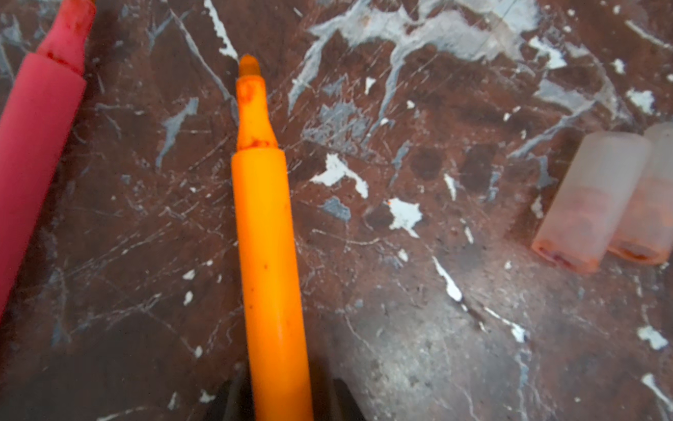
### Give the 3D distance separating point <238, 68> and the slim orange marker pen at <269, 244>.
~2.1 inches

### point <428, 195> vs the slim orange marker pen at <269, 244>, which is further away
Point <428, 195>

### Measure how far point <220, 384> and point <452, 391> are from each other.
~2.6 inches

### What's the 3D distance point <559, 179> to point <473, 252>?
~1.3 inches

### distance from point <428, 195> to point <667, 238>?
~2.4 inches

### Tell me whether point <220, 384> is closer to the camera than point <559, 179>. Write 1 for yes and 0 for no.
1

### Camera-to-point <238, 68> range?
~3.9 inches

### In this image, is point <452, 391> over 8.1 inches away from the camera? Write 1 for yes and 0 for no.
0

